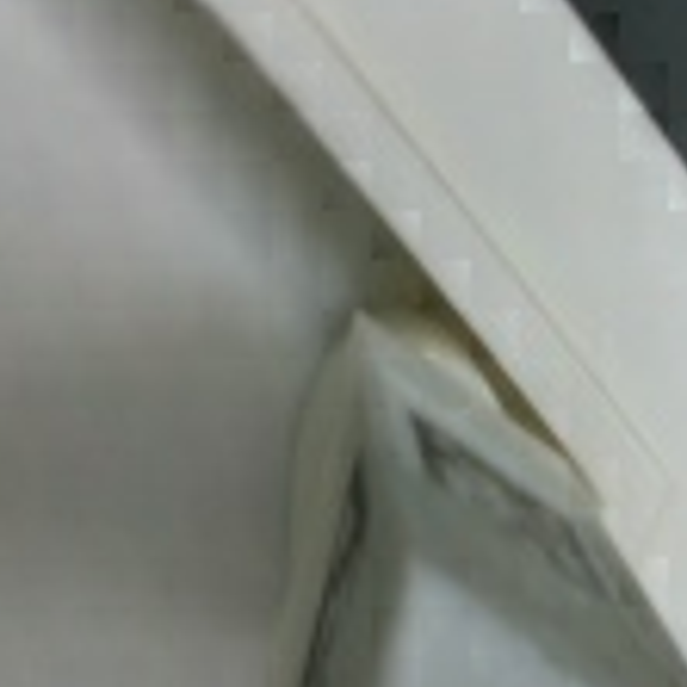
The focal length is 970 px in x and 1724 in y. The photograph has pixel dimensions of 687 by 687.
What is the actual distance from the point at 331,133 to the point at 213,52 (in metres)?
0.031

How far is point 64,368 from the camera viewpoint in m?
0.150

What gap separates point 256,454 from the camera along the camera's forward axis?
0.498ft

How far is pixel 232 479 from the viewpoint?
0.499 feet

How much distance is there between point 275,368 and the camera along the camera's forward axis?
151 millimetres

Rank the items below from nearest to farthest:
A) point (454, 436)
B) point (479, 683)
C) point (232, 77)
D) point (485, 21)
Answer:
point (479, 683), point (454, 436), point (485, 21), point (232, 77)

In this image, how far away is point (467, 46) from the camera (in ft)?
0.402

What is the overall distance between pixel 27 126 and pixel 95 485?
30 millimetres

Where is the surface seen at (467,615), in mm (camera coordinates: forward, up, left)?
(64, -10, -8)

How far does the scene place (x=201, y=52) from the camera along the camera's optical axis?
0.483ft

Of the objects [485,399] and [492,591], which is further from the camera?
[485,399]

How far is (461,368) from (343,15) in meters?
0.030

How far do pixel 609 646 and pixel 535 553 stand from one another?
11 millimetres

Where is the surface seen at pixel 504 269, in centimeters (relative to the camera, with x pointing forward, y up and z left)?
(12.5, 0.5, -2.1)

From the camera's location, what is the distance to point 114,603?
0.153 meters

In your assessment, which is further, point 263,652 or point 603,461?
point 263,652

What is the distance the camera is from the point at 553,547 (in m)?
0.090

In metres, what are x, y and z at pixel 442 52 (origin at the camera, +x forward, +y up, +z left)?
(0.123, 0.021, -0.012)

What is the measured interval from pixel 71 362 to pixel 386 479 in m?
0.084

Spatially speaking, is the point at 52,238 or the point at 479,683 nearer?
the point at 479,683

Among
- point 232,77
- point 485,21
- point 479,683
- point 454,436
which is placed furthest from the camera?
point 232,77

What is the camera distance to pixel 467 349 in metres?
0.132
